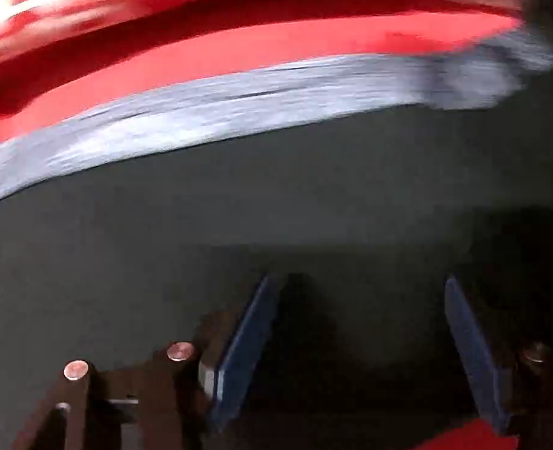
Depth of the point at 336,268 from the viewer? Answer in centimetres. 14.8 centimetres
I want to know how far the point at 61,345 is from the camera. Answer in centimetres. 15.7 centimetres
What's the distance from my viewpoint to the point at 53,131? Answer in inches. 6.6 inches
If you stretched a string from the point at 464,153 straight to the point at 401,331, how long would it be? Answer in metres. 0.083 metres
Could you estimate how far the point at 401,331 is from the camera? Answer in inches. 5.4 inches
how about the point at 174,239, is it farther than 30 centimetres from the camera no
